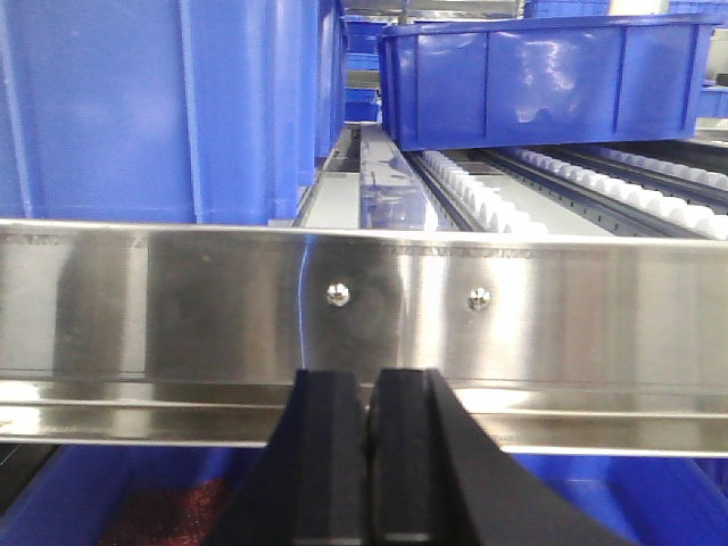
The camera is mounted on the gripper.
What is the depth value of the roller shelf at (x=501, y=206), in inches? Leave out the unit.
14.3
Camera-to-steel shelf rail at (x=512, y=307) range, in inches? Leave out the unit.
9.2
The tall blue bin at (x=149, y=102) is how far from the camera, in inches? Leave out the unit.
9.6
Give the depth of the point at (x=249, y=529) relative to the camera. Answer in inches. Leave out the unit.
2.7
please estimate depth for the point at (x=180, y=521)
Answer in inches. Leave out the unit.
31.4
